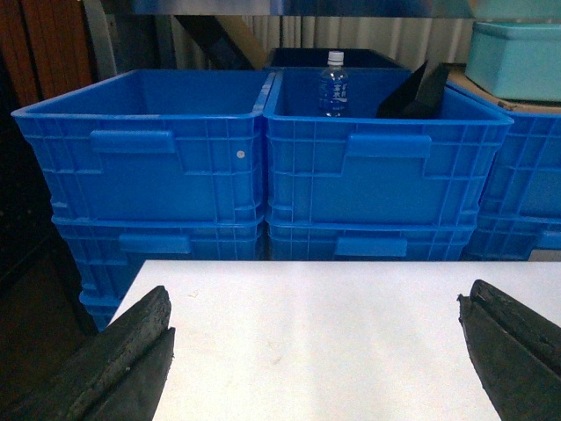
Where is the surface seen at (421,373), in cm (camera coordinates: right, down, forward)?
(14.5, 16.8, 35.9)

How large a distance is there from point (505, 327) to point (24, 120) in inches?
21.24

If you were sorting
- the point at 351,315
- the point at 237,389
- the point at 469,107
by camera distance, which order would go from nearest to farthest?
1. the point at 237,389
2. the point at 351,315
3. the point at 469,107

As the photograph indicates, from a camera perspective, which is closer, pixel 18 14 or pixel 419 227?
pixel 419 227

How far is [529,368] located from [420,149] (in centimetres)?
39.7

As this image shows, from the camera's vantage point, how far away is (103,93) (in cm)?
63.7

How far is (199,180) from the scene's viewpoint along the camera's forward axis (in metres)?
0.478

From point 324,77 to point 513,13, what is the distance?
0.459 metres

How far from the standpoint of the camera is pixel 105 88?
25.39 inches

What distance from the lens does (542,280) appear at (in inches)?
18.96

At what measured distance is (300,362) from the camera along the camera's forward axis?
372 mm

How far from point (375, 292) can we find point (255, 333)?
0.549ft

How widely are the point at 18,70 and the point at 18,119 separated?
0.414 meters

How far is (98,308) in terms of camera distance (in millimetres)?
610

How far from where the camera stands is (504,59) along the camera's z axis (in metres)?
0.530

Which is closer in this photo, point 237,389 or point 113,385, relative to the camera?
point 113,385

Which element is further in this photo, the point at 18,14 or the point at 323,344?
the point at 18,14

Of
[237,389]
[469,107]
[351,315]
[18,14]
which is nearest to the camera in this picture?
[237,389]

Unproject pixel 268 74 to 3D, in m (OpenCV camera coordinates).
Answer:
(-0.026, -0.300, 0.786)

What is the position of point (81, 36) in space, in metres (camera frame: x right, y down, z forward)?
(-0.402, -0.353, 0.733)

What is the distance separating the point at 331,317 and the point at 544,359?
1.215ft

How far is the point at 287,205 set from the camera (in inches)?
19.82

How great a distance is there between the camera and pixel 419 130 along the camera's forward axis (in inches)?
17.24
